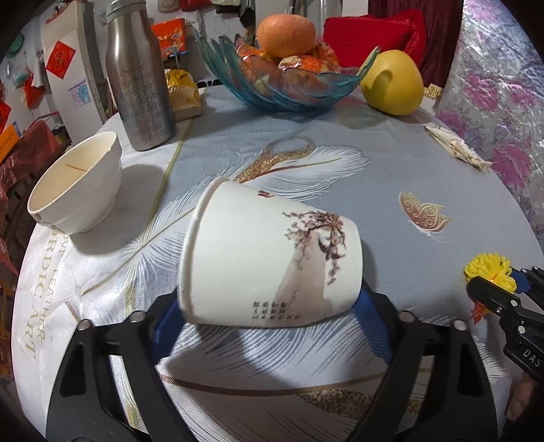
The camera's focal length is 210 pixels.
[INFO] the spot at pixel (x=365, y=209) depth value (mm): 169
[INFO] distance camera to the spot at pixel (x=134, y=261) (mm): 130
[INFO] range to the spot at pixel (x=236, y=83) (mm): 241
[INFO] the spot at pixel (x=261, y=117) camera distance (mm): 276
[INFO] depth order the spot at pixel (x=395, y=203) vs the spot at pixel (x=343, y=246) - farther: spot at pixel (x=395, y=203)
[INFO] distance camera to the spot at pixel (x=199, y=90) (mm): 385
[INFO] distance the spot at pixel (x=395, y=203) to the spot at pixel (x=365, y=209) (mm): 39
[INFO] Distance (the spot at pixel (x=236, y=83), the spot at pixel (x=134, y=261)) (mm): 250
